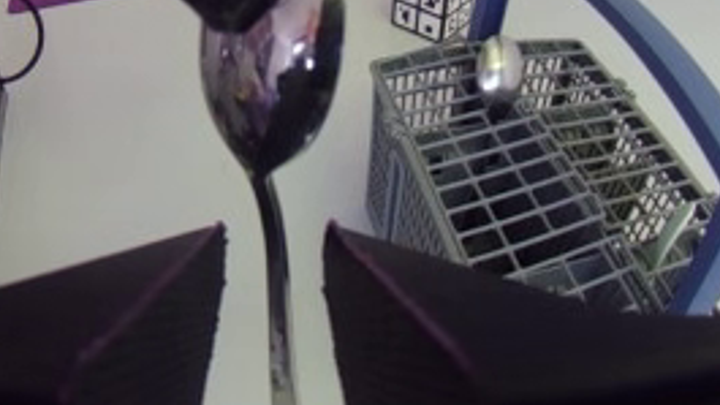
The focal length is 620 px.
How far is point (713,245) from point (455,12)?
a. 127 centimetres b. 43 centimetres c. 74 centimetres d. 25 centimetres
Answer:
b
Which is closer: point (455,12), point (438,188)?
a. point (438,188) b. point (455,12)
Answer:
a
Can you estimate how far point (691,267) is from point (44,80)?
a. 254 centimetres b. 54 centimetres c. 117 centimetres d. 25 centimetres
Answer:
b
